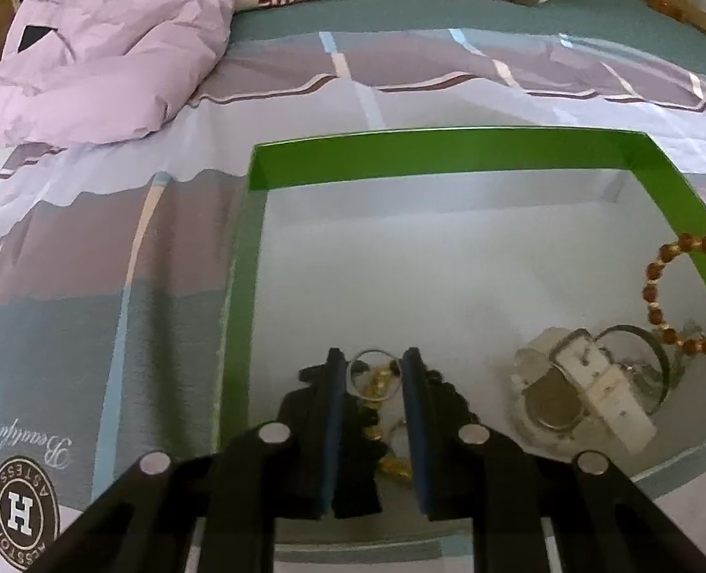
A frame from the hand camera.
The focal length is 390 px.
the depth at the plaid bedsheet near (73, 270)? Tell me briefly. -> 262 mm.
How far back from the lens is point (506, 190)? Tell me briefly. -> Roughly 250 mm.
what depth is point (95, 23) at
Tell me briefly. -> It's about 326 mm away.
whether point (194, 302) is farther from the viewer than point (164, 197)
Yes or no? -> No.
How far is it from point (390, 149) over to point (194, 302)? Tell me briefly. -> Approximately 155 mm.
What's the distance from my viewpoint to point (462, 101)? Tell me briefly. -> It's roughly 362 mm from the lens.
